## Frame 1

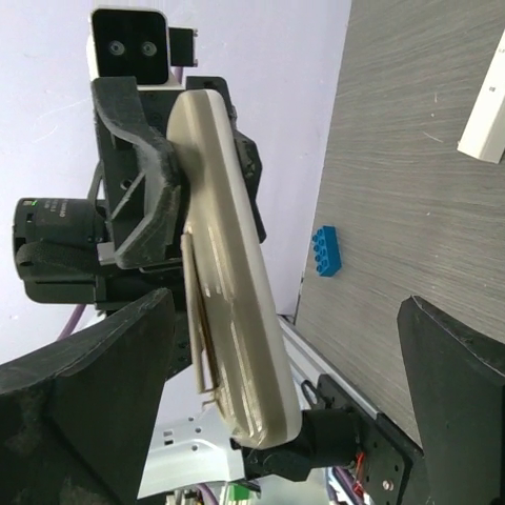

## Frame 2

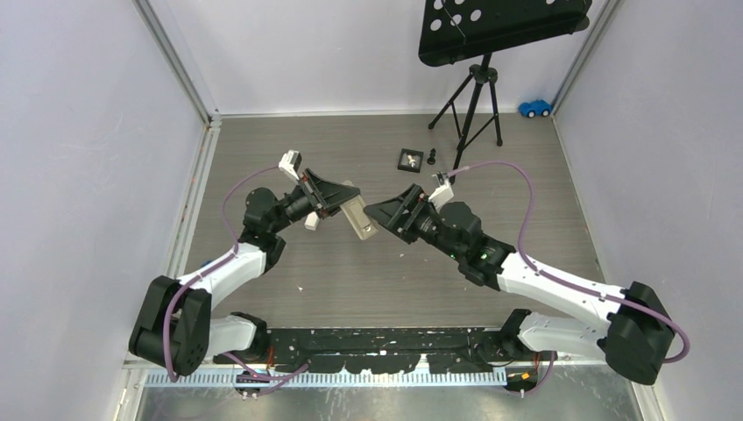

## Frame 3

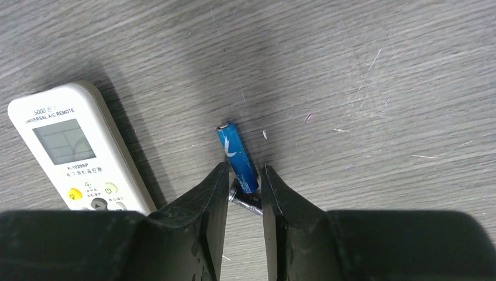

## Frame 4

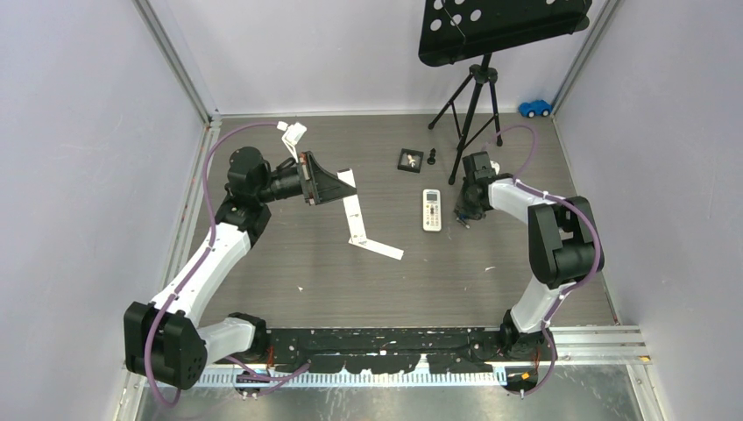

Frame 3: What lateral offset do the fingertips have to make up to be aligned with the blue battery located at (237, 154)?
left: 0.003 m

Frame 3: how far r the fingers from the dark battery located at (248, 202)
about 0.021 m

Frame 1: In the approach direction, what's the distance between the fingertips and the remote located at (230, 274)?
about 0.009 m

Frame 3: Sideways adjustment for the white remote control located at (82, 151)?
left: 0.087 m

